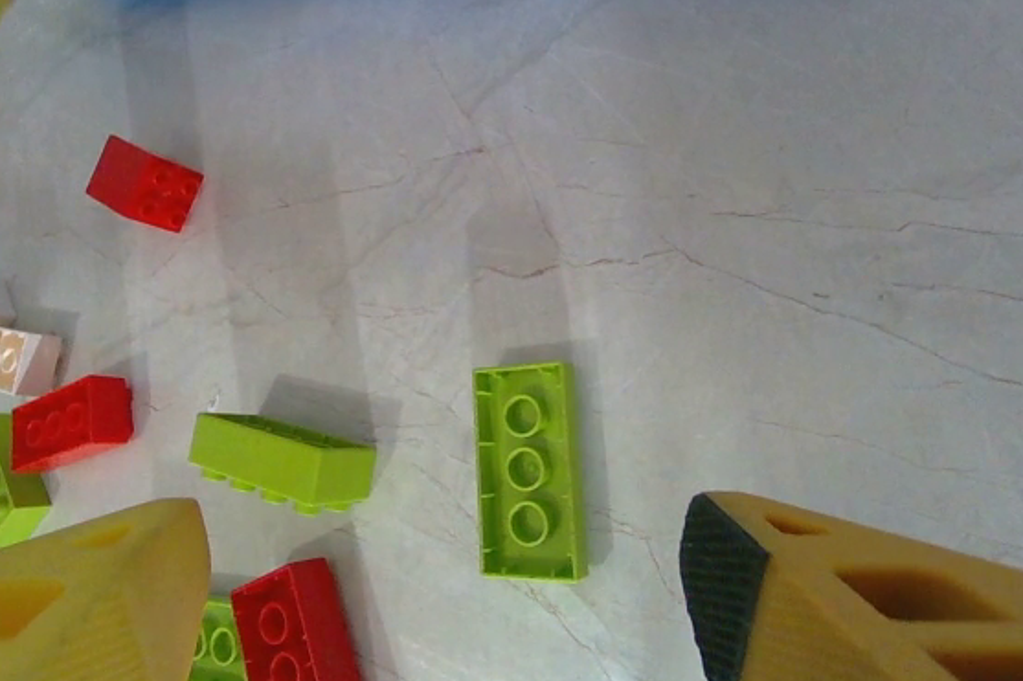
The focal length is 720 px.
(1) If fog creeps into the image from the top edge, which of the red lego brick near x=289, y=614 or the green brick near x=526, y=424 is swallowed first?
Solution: the green brick
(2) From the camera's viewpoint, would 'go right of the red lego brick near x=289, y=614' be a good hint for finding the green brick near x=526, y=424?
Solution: yes
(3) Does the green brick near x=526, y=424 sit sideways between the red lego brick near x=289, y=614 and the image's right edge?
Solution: yes
